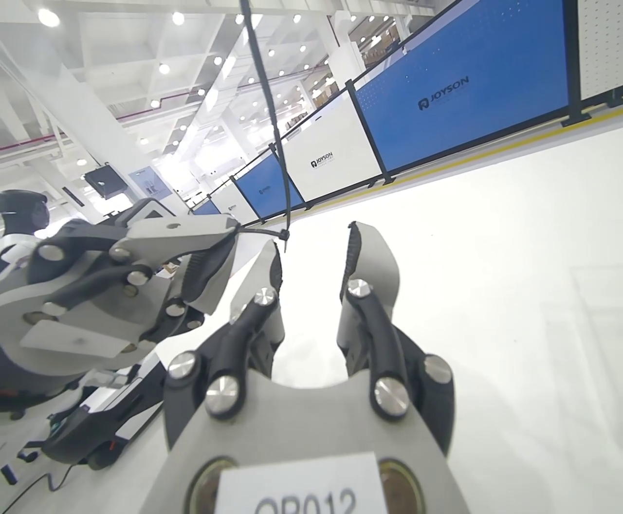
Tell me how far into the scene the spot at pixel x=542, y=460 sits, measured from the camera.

12.1cm

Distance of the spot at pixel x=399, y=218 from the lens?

44.4cm

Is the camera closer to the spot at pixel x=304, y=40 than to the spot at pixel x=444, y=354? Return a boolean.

false

